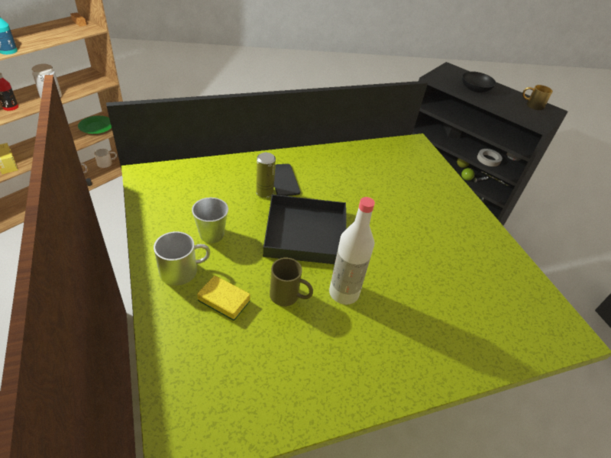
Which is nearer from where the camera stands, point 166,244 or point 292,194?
point 166,244

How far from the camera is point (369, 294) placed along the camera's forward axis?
1.14 meters

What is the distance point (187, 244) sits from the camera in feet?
3.68

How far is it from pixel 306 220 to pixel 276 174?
0.22 metres

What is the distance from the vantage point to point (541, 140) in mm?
1927

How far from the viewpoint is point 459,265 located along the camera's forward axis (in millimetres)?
1242

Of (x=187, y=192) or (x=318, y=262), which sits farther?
(x=187, y=192)

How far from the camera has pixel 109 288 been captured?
5.054ft

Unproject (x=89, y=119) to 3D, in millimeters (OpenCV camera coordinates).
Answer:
(-1138, -578, 2402)

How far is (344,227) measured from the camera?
1266 mm

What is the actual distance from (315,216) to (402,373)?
51.5 centimetres

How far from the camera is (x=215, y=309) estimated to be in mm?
1058

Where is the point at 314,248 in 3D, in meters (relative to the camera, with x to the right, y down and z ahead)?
(0.024, 0.053, 1.230)

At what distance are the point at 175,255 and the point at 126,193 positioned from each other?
301 millimetres

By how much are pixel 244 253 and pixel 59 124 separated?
56.6 cm

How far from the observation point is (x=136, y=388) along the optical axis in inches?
66.31

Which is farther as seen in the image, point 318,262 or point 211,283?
point 318,262
